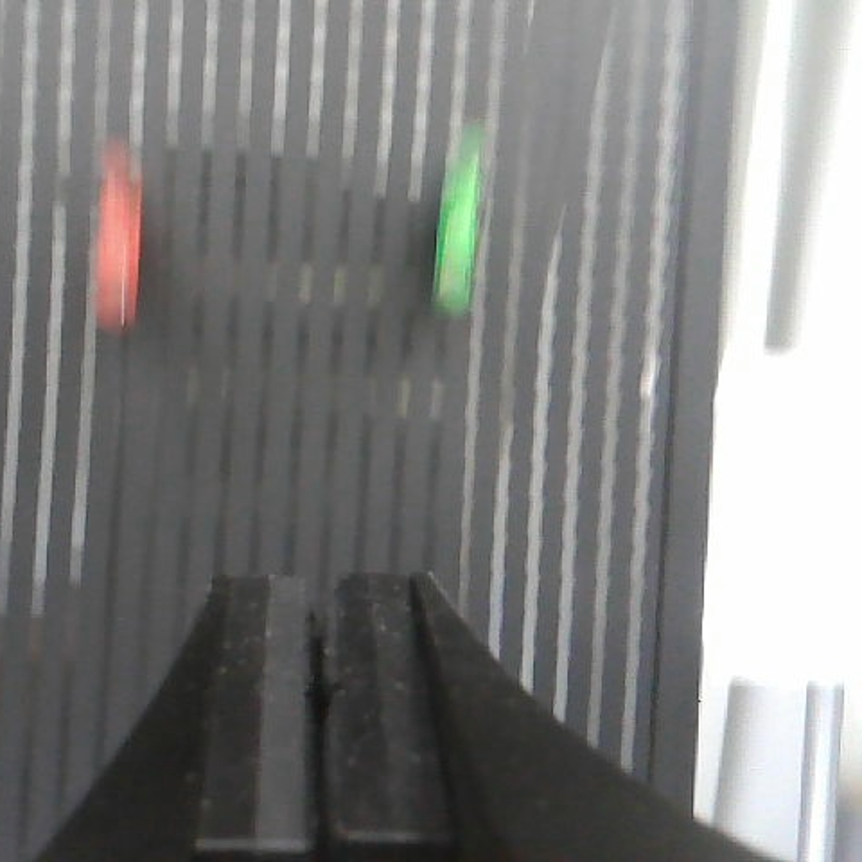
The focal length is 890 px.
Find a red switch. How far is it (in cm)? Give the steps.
Pixel: (117, 236)
Endpoints: (114, 329), (123, 145)
Span in the image = sqrt((123 - 114)^2 + (329 - 145)^2) = 184 px
Actual span: about 8.5 cm
Distance = focal length * actual span / span in the image = 890 * 8.5 / 184 = 41.1 cm
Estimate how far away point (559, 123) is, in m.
0.417
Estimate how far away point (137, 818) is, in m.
0.067
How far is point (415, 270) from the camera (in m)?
0.414
